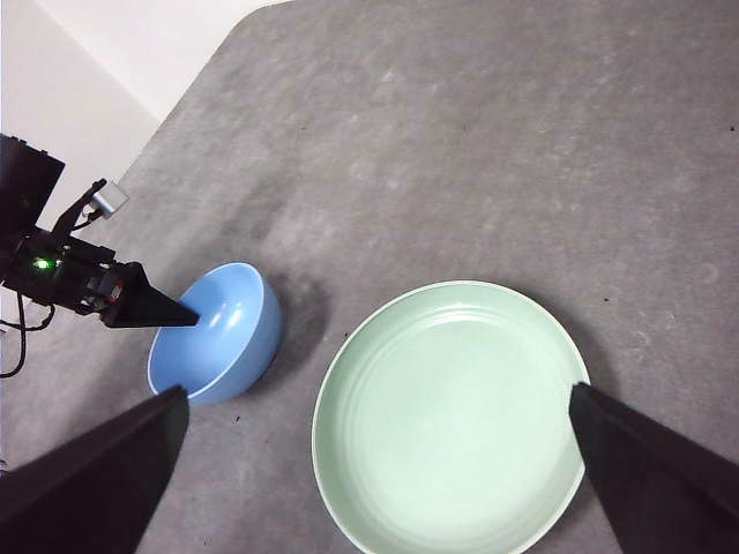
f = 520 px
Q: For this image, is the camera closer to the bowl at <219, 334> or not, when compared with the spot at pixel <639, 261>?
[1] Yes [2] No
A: 2
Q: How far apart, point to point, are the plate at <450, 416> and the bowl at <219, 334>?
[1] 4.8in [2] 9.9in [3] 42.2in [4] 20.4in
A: 2
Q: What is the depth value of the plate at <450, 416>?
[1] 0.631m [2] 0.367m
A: 2
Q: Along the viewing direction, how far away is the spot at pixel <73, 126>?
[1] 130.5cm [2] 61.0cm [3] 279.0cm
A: 1
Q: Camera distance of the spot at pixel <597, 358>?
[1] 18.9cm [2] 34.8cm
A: 2
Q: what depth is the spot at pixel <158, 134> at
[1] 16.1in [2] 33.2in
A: 2
